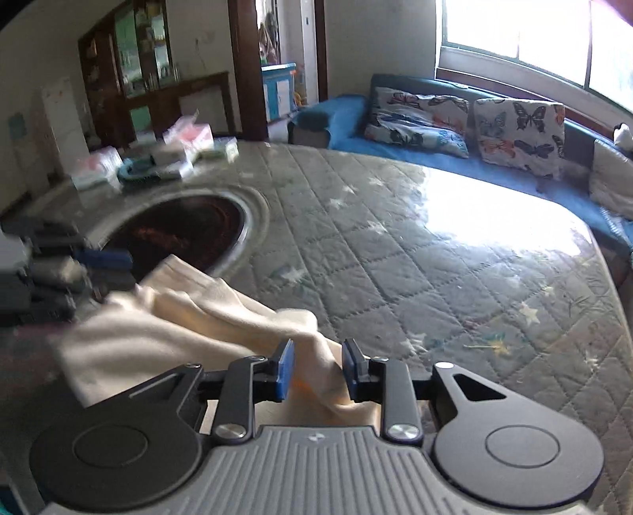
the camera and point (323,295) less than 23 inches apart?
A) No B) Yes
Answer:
B)
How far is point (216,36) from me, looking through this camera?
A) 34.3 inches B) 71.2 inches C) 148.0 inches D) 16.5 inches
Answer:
B)
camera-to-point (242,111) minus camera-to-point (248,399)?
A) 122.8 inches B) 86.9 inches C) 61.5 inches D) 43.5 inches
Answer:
B)
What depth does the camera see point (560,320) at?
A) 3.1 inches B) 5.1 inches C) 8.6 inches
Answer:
C)
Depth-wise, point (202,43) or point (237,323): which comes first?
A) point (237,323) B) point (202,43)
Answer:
A)
